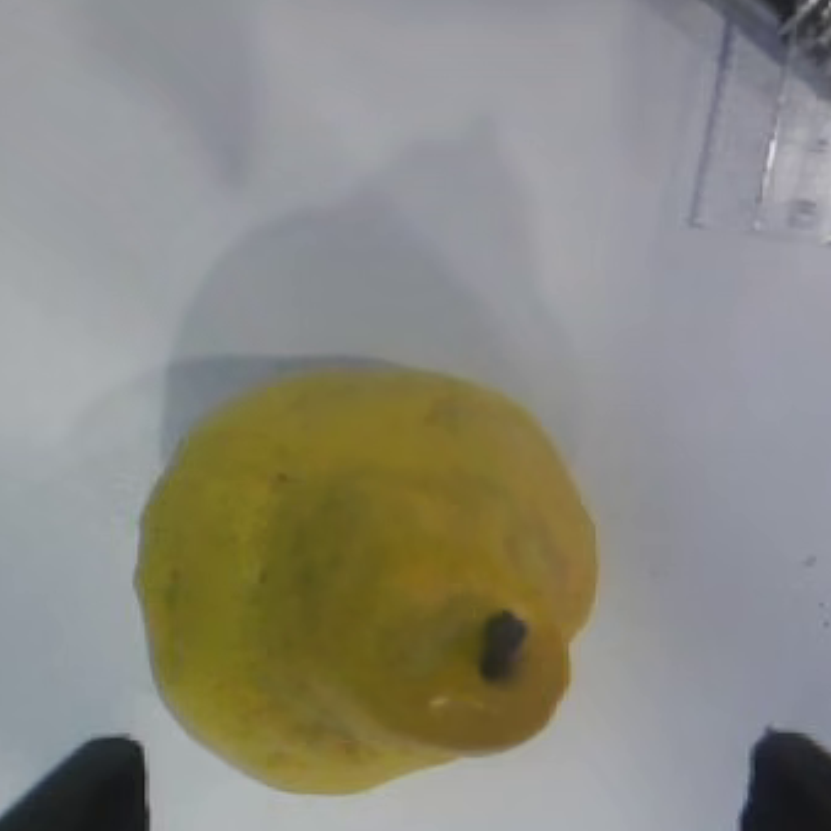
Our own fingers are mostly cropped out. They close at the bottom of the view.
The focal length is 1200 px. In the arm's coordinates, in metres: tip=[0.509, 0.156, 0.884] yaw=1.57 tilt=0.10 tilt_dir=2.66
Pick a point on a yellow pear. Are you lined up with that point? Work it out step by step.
Yellow pear: at (366, 579)
Spot straight below the gripper: (436, 710)
Gap right in the image ≈ -0.009 m
Gap up in the image ≈ 0.013 m
Image right, in the arm's axes = (cos(yaw), sin(yaw)) = (cos(1.57), sin(1.57)) = (0.001, 1.000)
Image up, in the arm's axes = (-sin(yaw), cos(yaw)) = (-1.000, 0.001)
Move = gap right × image right + gap up × image up = -0.009 × (0.001, 1.000) + 0.013 × (-1.000, 0.001) = (-0.013, -0.009) m
Goal = tip + move = (0.509, 0.156) + (-0.013, -0.009) = (0.496, 0.147) m
Distance to move = √((-0.013)² + (-0.009)²) = 0.016 m
Lined up (within 0.02 m)? 0.016 < 0.02, so yes
